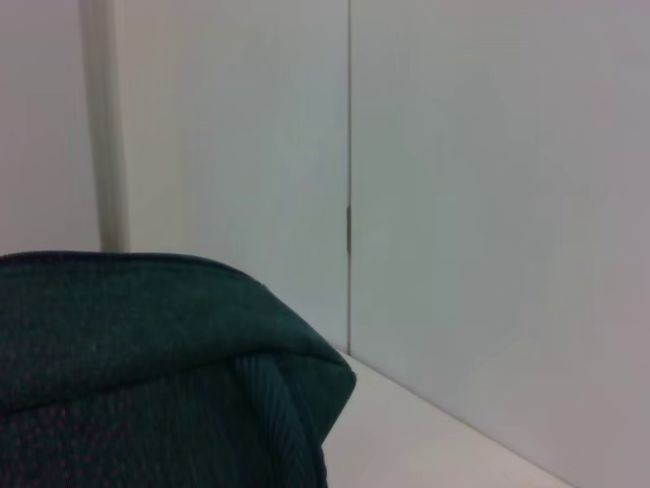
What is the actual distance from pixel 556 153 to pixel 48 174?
3.707ft

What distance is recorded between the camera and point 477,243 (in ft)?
1.36

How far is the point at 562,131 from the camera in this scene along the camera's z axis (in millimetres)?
352

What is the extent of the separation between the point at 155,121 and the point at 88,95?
43.7 cm

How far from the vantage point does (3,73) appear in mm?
1161

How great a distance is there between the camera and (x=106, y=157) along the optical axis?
1.27m

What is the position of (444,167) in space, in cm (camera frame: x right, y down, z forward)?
(7.8, -5.4, 42.5)

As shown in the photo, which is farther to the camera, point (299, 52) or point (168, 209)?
point (168, 209)

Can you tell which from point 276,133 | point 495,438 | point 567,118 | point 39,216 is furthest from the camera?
point 39,216

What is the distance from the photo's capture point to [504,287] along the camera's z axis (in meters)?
0.40

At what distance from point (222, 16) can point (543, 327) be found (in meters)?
0.46

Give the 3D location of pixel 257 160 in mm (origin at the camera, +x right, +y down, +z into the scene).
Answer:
(-77, -89, 636)

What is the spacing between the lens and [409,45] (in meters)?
0.43

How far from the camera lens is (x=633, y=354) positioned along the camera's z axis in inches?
13.49

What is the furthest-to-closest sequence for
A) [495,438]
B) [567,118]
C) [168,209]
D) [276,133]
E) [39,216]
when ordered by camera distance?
[39,216] > [168,209] > [276,133] > [495,438] > [567,118]

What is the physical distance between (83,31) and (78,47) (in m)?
0.03

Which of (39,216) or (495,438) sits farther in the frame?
(39,216)

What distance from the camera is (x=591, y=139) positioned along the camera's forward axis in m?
0.34

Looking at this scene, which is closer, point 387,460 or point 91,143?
point 387,460

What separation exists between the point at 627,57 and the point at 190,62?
0.54 m

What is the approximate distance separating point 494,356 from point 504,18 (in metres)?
0.22

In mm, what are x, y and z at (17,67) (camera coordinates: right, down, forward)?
(-590, -335, 1166)

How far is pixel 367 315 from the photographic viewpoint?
52.7 centimetres
